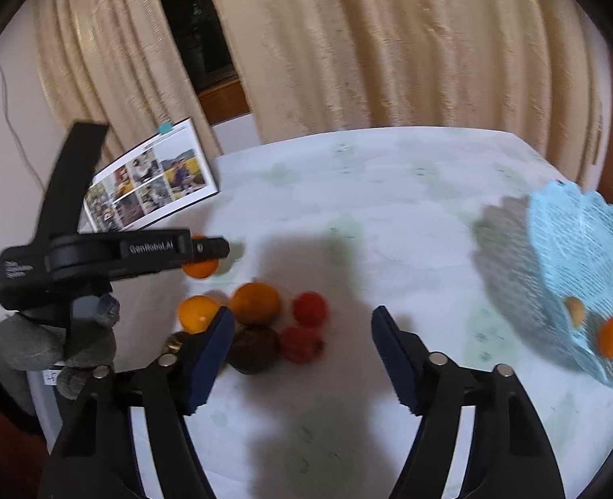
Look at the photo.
Estimate depth: the white cloth-covered table at (x=383, y=226). Tell me briefly. Answer: About 9.5 in from the camera.
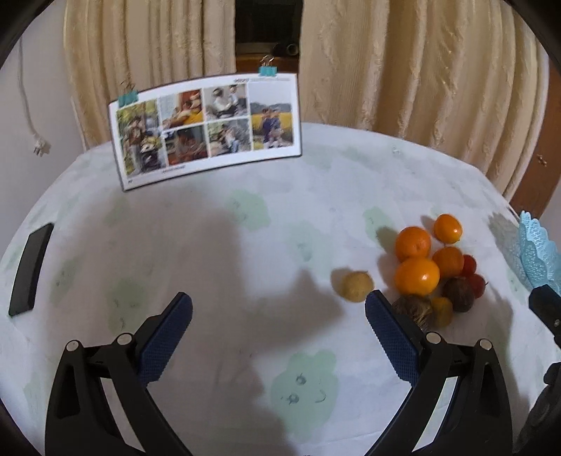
Estimate depth: the spot at pixel (x=129, y=204). Tell me briefly. Answer: About 9.7 in from the camera.
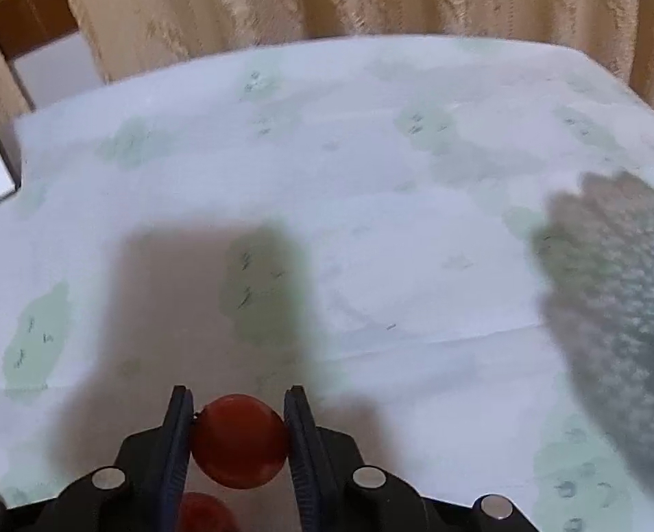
Estimate depth: the small red fruit at (x=240, y=440). Tell me briefly. Answer: About 4.0 in from the camera.
